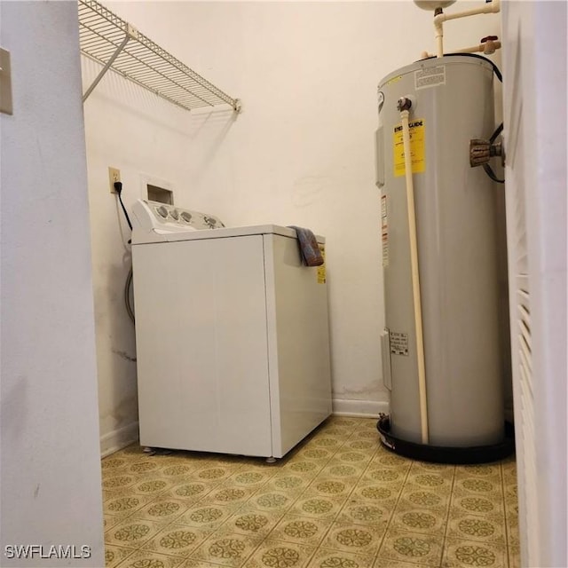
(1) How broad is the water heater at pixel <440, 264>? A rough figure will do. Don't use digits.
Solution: Forty-five centimetres
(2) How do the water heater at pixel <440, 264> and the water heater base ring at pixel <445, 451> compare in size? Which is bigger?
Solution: The water heater
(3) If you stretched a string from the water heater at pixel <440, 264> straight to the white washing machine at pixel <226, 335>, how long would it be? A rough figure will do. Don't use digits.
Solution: Ninety-two centimetres
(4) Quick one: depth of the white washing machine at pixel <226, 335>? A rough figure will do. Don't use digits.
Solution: Two hundred eighty-six centimetres
